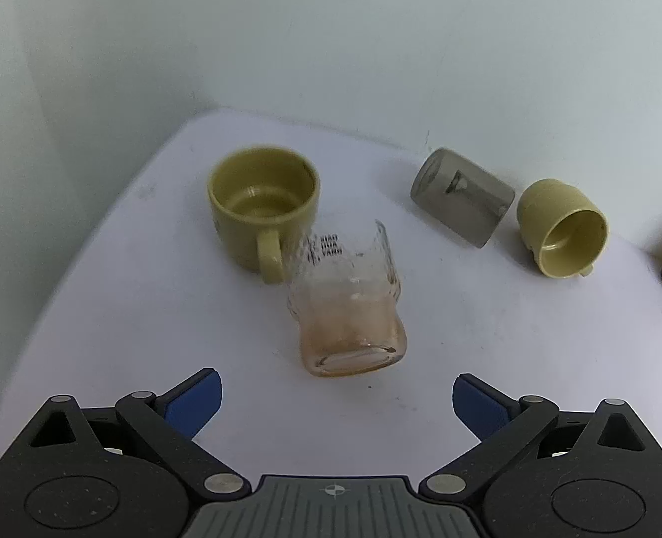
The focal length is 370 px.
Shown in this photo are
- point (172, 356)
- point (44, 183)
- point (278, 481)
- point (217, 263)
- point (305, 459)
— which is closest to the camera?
point (278, 481)

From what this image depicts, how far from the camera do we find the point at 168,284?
1.004 feet

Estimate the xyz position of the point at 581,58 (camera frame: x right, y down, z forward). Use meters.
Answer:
(0.263, -0.229, 0.283)

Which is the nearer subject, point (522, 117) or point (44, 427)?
point (44, 427)

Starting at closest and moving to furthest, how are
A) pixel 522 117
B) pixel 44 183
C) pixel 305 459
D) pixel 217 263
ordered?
1. pixel 305 459
2. pixel 217 263
3. pixel 522 117
4. pixel 44 183

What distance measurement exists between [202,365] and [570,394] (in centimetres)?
32.7

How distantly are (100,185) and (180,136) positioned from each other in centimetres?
38.6

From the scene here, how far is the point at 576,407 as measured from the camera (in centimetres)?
27.6

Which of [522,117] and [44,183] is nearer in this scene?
[522,117]

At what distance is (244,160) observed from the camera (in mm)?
311

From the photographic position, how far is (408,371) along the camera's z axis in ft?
0.935

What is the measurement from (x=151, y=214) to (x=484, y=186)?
1.102 feet

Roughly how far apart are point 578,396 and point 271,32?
51.0 cm

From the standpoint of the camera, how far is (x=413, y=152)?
450 mm

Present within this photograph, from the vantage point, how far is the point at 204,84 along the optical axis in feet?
1.467

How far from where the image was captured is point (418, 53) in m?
0.353

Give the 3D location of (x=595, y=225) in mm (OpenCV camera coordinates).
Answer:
(280, -50, 323)

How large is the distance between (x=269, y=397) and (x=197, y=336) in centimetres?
7.7

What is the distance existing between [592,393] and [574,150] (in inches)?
11.17

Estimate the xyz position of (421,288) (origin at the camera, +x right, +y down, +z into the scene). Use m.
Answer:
(0.082, 0.017, 0.332)

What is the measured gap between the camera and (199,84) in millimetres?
448

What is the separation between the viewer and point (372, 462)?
241 mm

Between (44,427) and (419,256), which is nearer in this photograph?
(44,427)
